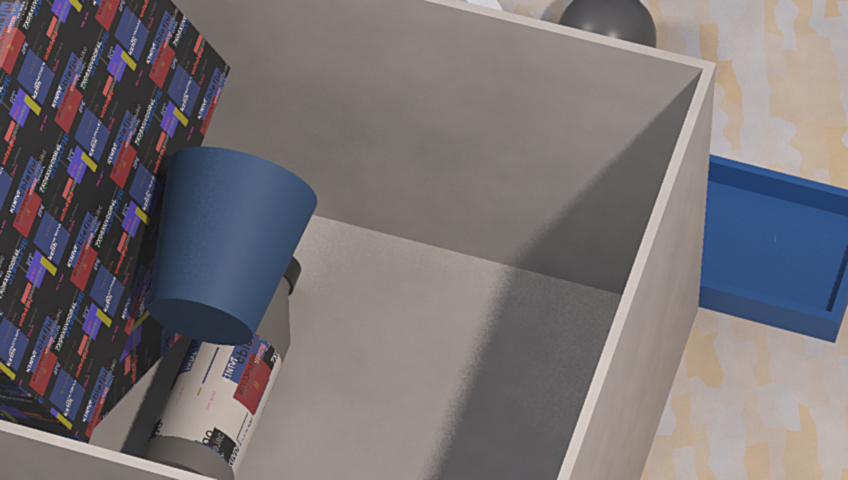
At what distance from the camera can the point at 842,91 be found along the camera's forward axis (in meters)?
1.989

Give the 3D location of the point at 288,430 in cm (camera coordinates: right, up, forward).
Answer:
(-7.2, -10.1, 186.8)

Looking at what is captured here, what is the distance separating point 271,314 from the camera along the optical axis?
1858 mm

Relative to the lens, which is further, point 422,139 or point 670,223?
point 422,139

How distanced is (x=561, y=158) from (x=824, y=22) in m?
0.261

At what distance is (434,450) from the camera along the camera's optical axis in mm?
1859

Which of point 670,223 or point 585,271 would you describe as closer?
point 670,223

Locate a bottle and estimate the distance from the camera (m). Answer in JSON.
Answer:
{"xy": [222, 395], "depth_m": 1.826}

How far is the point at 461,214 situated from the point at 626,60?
19.2cm

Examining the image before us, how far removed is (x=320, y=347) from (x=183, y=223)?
0.674ft

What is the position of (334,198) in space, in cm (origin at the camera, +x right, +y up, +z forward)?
(-4.9, 2.3, 192.6)

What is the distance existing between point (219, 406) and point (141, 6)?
225mm

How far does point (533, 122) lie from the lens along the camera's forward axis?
1808 millimetres

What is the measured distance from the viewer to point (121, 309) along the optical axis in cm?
173.8

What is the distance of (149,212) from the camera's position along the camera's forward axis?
1.750 m

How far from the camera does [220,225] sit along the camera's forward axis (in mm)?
1706

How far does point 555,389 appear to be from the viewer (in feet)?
6.164
